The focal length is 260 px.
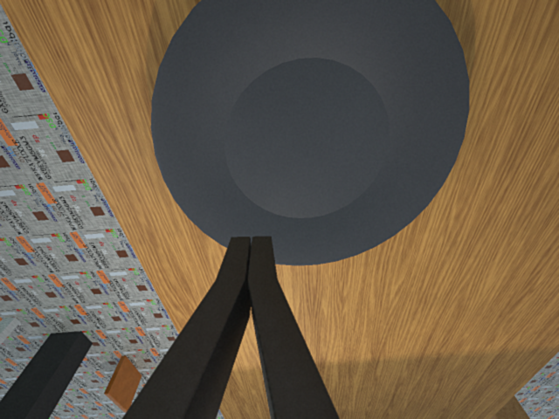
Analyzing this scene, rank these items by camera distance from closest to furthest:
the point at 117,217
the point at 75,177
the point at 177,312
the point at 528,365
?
the point at 117,217 → the point at 177,312 → the point at 528,365 → the point at 75,177

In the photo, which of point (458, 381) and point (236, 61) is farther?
point (458, 381)

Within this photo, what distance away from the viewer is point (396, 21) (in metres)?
0.149

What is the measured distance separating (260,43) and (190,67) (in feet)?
0.150

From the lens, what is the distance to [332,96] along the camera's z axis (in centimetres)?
18.1

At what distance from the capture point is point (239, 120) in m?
0.188

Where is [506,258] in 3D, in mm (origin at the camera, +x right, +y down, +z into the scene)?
(249, 54, 282)

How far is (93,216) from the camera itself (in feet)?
4.451

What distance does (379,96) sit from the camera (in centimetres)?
18.1

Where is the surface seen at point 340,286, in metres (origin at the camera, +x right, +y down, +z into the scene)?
(0.071, 0.091, 0.301)

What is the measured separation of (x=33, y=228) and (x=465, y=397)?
193.1 cm

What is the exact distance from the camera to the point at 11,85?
39.51 inches

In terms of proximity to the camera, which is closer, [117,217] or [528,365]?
[117,217]

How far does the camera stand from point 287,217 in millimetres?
238

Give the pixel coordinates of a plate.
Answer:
(309,120)

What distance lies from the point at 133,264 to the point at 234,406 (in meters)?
1.343

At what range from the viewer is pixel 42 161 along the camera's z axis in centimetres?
118.0

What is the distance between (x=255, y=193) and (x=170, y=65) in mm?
110
